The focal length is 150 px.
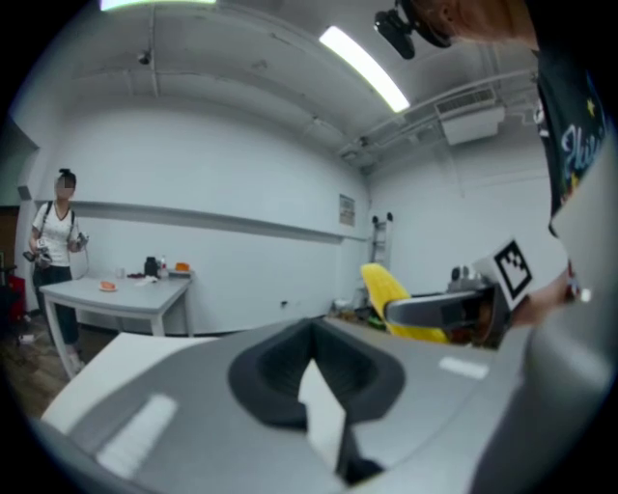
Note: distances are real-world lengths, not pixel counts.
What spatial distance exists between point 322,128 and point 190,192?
2.108 meters

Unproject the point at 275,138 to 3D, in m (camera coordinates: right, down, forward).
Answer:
(-0.502, -1.574, 1.810)

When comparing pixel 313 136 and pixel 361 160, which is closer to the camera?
pixel 313 136

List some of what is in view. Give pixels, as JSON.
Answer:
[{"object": "side table", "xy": [119, 293]}, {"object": "person", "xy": [55, 226]}, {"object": "corn cob", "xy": [386, 287]}]

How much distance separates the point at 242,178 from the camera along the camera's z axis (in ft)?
5.176

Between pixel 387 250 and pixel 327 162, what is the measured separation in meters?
1.895

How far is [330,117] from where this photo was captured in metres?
1.824

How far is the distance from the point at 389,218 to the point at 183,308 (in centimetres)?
329.5

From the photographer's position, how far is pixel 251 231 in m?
1.731

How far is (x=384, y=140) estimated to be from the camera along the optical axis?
2.006 m

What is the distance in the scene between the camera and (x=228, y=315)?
5.014 feet

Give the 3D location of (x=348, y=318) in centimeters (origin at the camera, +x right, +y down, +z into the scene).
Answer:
(52.1, 100.4, 185.0)

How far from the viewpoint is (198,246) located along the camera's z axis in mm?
1384

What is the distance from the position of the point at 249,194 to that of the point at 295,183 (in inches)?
27.37

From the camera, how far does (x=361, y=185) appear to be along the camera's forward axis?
2.897 metres

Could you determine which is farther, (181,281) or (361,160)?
(361,160)

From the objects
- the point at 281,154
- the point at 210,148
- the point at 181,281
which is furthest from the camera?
the point at 281,154

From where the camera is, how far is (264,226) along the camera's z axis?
182.2 cm
